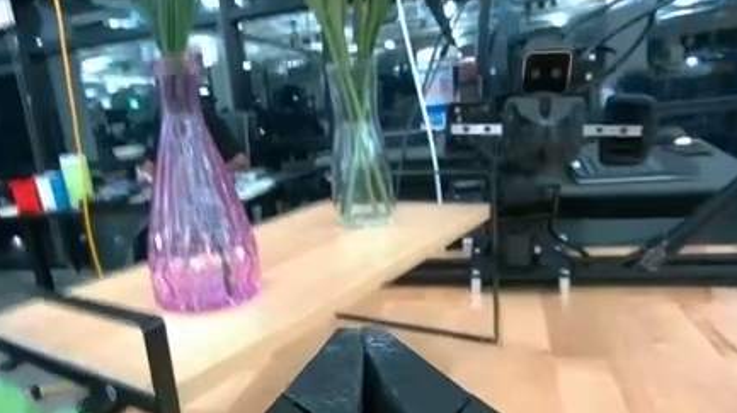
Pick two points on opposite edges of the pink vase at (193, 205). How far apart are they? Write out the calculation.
Real size ≈ 14.7 cm
Edges: (170, 59), (211, 310)
Size in pixels = sqrt((211 - 170)^2 + (310 - 59)^2) = 254 px
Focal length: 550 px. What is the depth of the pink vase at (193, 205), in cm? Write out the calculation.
Depth = focal length * real size / size in pixels = 550 * 14.7 / 254 = 31.8 cm
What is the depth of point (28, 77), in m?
3.871
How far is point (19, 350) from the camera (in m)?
0.312
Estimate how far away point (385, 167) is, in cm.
50.6
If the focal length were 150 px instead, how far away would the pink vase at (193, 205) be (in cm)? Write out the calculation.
Depth = focal length * real size / size in pixels = 150 * 14.7 / 254 = 8.7 cm
